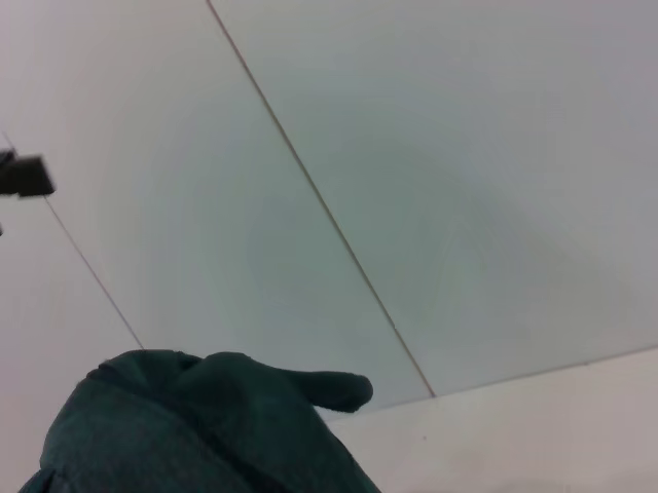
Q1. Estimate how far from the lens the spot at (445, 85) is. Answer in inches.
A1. Around 18.8 inches.

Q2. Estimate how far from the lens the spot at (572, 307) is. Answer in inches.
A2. Around 19.6 inches.

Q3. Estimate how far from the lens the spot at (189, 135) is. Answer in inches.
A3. Around 24.3 inches.

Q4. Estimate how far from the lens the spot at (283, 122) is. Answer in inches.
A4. Around 22.0 inches.

